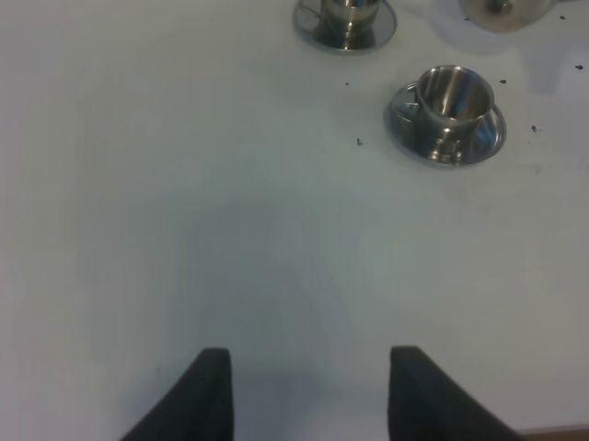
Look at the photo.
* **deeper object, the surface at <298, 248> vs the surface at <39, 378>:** the surface at <298, 248>
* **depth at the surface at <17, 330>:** 35 centimeters
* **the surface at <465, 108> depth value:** 43 centimeters
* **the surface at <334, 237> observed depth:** 40 centimeters
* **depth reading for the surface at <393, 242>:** 40 centimeters
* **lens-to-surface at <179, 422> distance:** 9 centimeters
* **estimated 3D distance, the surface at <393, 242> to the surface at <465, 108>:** 12 centimeters
